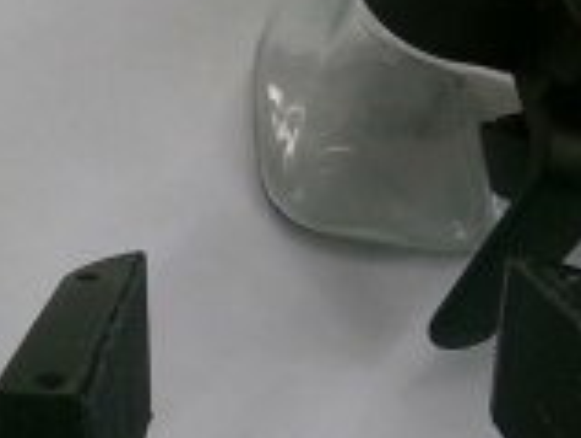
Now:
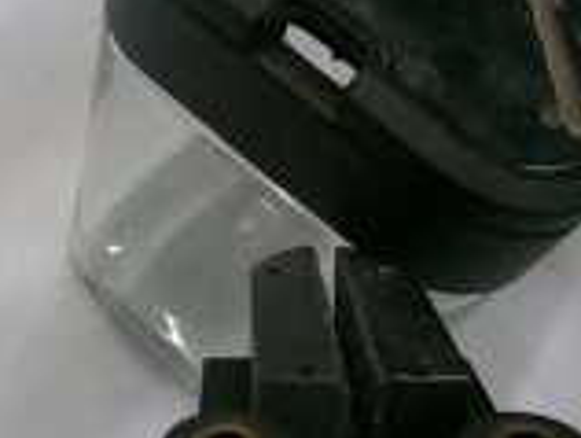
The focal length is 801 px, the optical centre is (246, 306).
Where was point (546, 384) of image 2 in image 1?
out of view
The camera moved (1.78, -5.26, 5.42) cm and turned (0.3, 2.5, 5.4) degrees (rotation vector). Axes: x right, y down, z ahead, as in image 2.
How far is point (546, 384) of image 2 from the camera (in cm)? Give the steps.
Match in image 1: out of view, so can't triangulate
Depth by eye ≈ 18.5 cm
